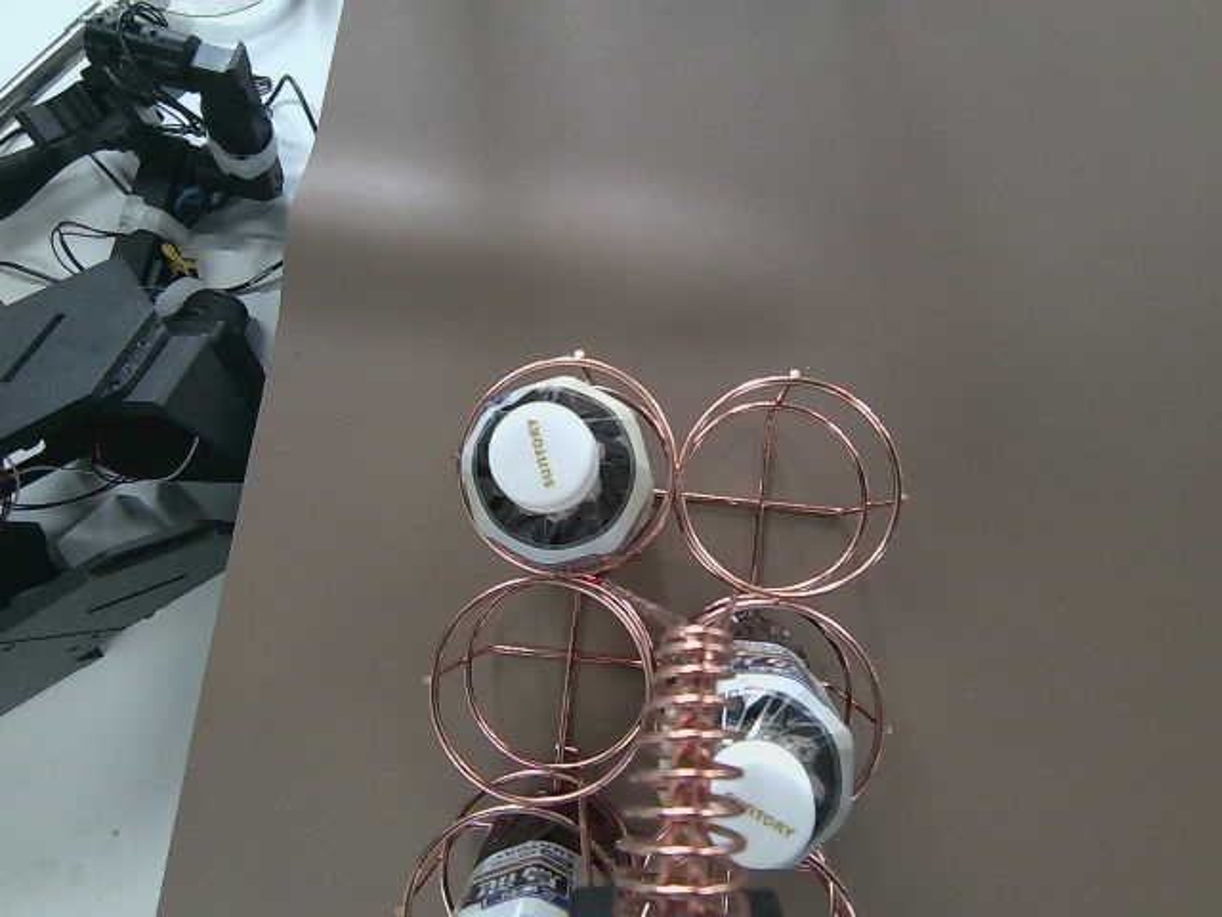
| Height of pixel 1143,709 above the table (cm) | 0.0 |
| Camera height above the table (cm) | 46.1 |
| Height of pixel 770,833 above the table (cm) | 21.4 |
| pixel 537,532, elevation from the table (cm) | 18.3 |
